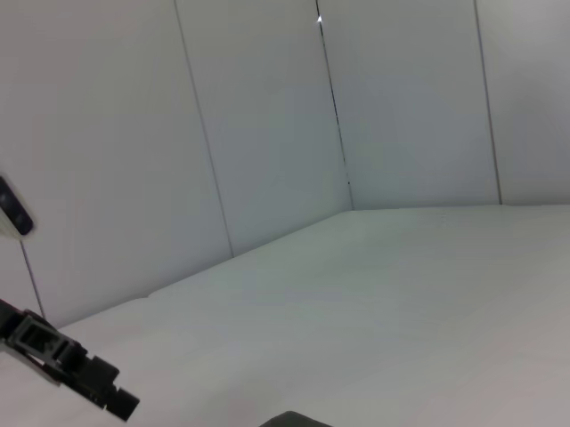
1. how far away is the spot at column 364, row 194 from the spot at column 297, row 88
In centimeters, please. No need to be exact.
30
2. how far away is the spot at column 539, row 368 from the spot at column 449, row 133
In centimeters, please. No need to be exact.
71
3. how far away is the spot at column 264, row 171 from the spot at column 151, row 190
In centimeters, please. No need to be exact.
27
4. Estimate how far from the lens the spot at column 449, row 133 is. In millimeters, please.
1087
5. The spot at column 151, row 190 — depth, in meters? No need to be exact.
0.99
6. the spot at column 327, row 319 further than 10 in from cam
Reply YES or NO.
YES
